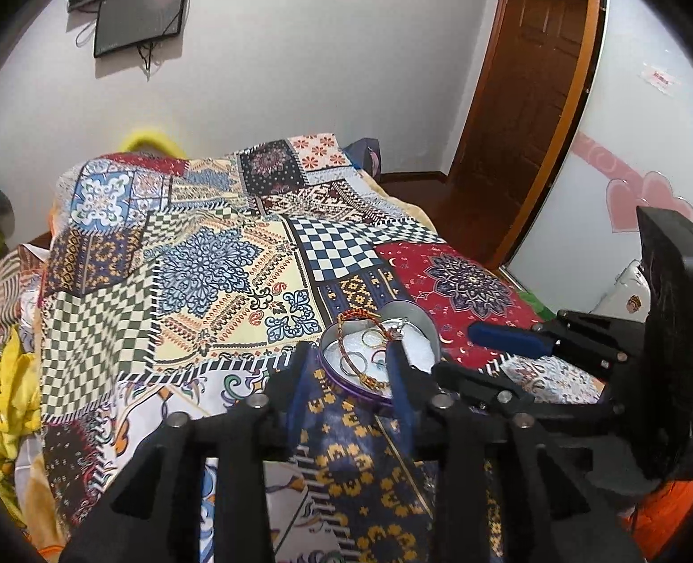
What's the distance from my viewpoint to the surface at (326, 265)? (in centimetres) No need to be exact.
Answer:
31
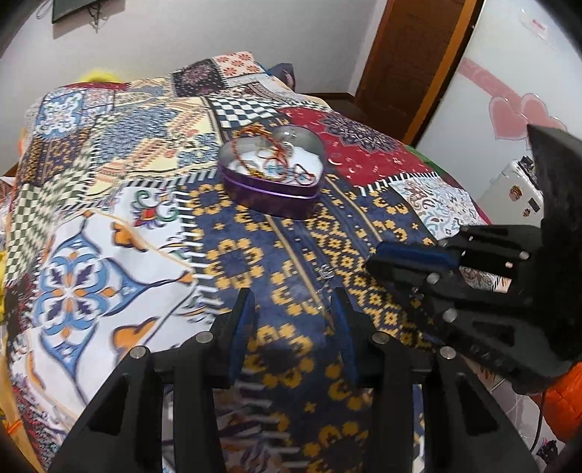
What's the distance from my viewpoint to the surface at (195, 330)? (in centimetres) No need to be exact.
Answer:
11
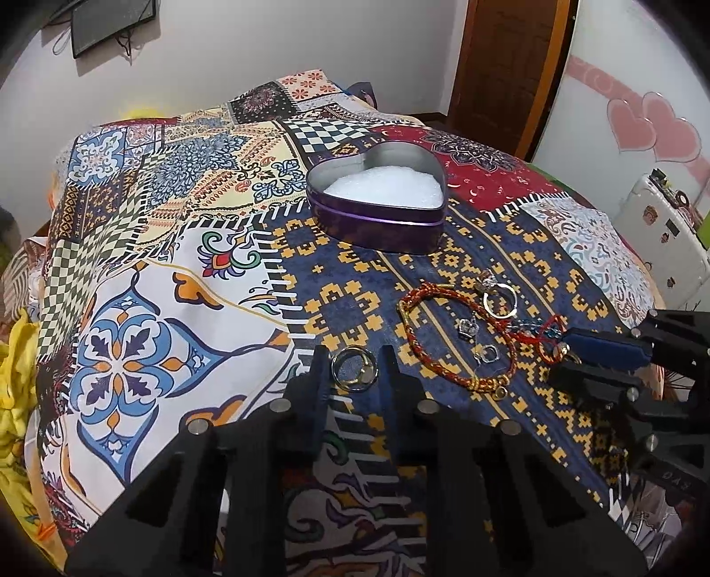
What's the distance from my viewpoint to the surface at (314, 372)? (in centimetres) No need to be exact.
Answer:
10
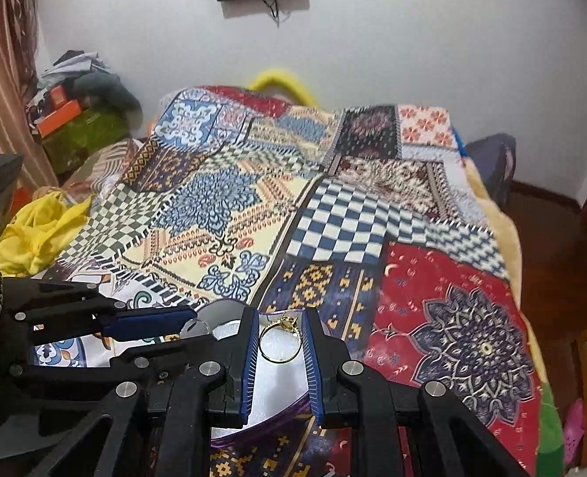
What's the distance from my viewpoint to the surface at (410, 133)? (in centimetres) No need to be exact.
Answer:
52
